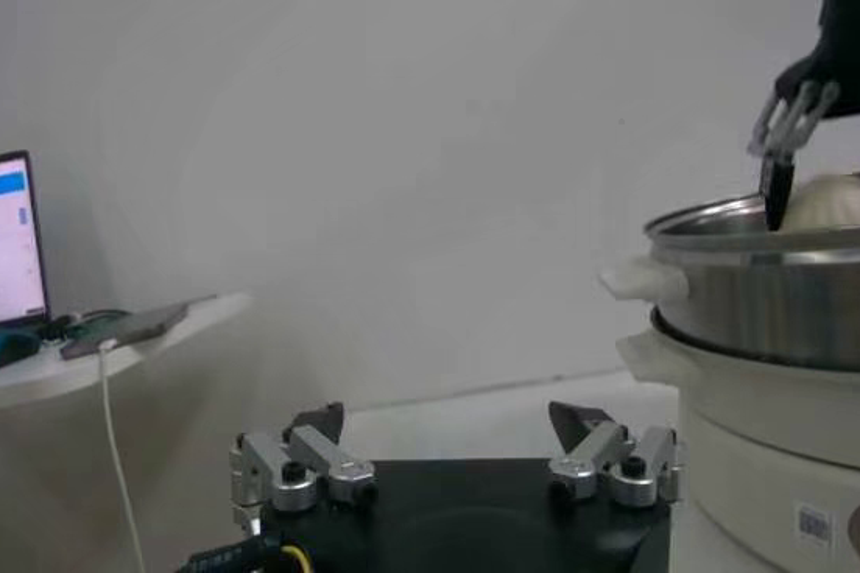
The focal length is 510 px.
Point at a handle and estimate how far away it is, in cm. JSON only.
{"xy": [642, 279], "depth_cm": 34.4}
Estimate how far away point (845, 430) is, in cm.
26.0
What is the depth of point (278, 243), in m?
0.740
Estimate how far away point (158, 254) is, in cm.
77.0
